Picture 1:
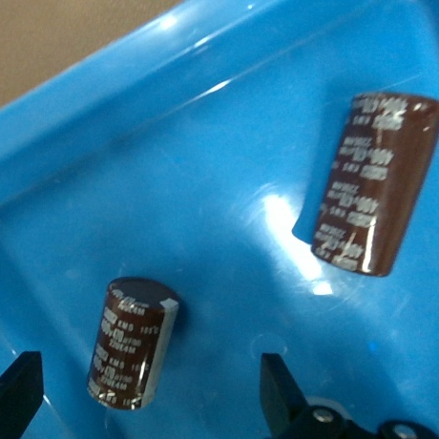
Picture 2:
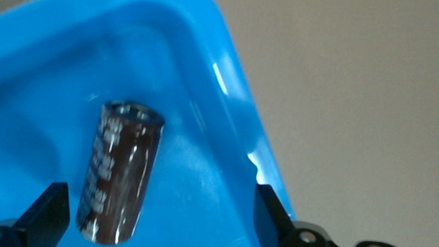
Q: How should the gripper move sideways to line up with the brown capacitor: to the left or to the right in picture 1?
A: Right
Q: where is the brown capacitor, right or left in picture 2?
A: Left
